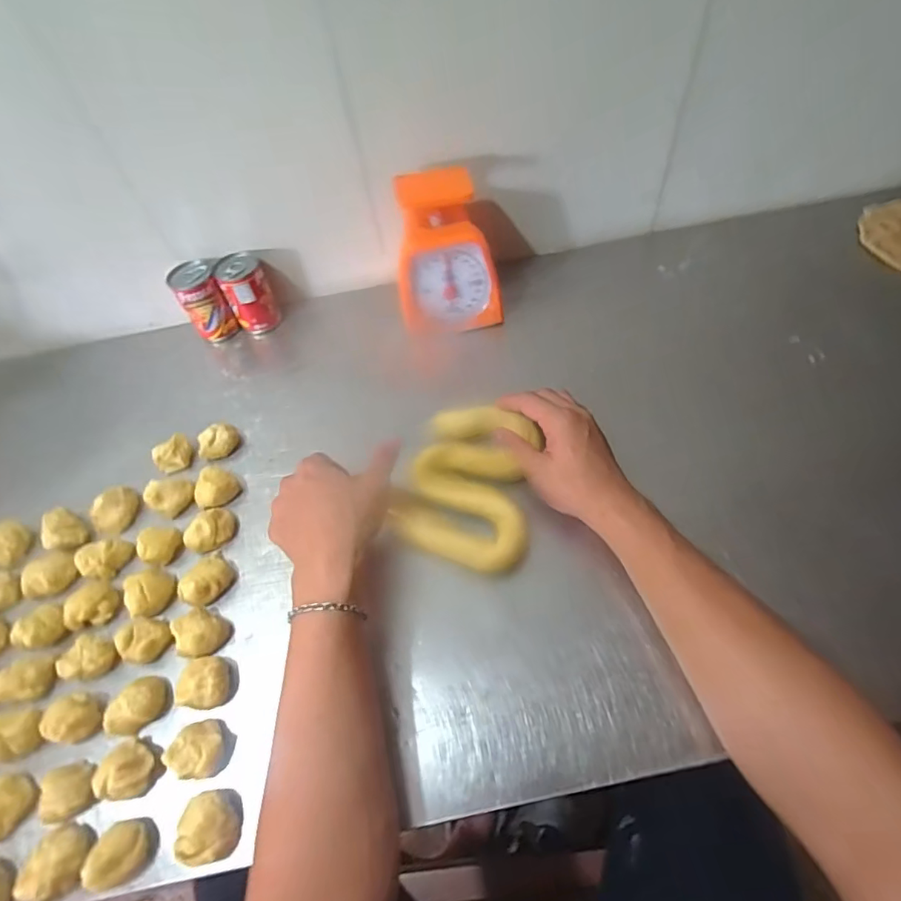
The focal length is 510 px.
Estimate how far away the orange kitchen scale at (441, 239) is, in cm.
57.2
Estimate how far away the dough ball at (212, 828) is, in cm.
37.2
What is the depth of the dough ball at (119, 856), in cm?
37.0
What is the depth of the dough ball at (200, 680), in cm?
42.6
